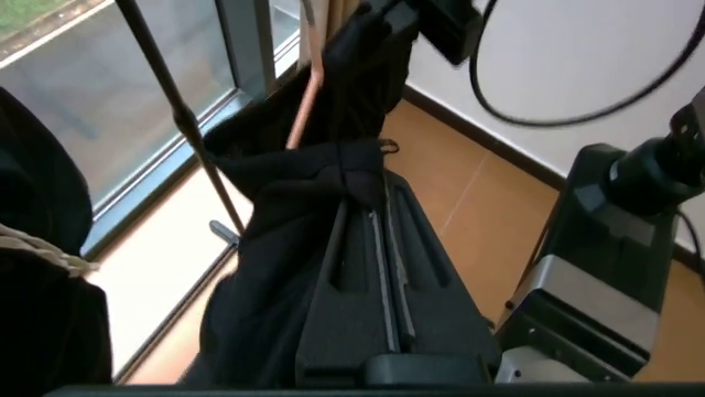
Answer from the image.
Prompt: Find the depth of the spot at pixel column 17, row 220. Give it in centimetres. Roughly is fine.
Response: approximately 37 cm

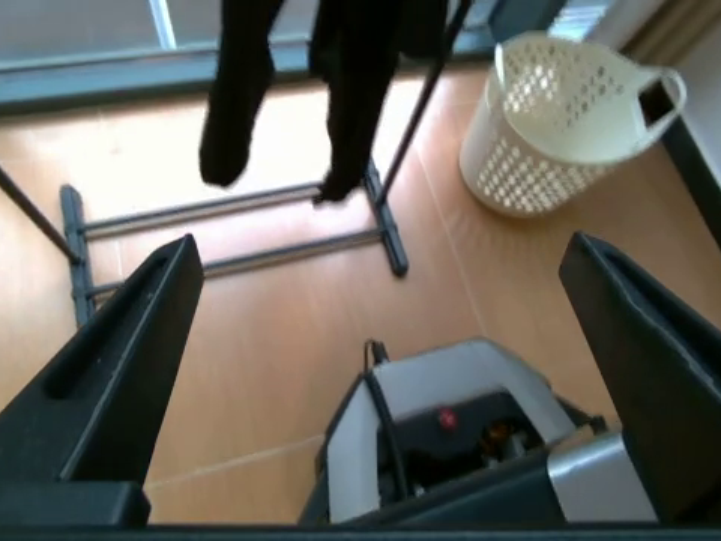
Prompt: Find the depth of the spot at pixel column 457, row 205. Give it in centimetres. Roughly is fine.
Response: approximately 138 cm

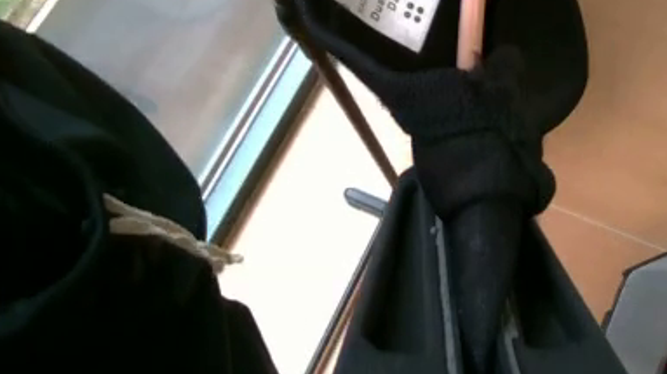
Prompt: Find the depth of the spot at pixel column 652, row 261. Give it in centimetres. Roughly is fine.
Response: approximately 90 cm

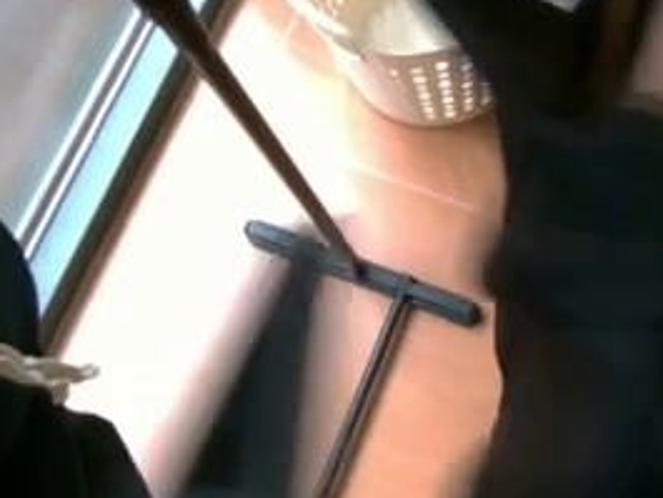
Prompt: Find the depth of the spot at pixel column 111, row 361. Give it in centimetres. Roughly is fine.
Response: approximately 136 cm

